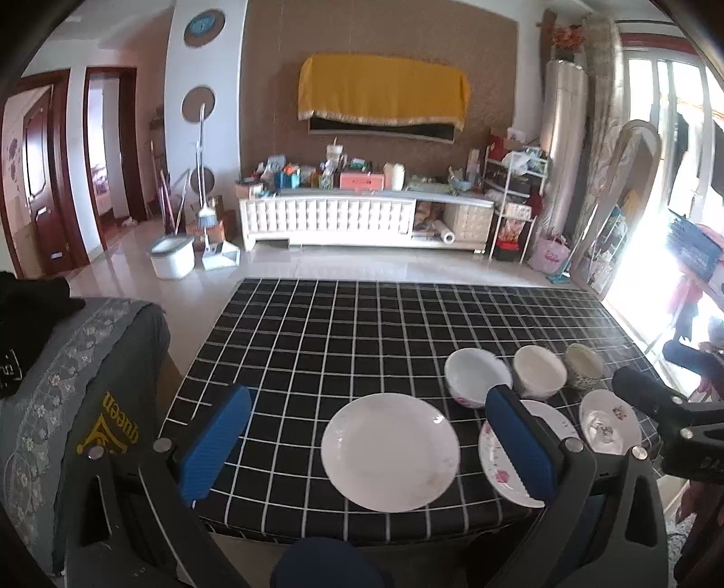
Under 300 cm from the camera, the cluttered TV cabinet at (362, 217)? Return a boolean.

true

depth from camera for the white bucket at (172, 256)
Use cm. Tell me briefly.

Somewhere near 138.6 cm.

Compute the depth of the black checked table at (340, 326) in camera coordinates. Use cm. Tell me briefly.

Approximately 57.8 cm.

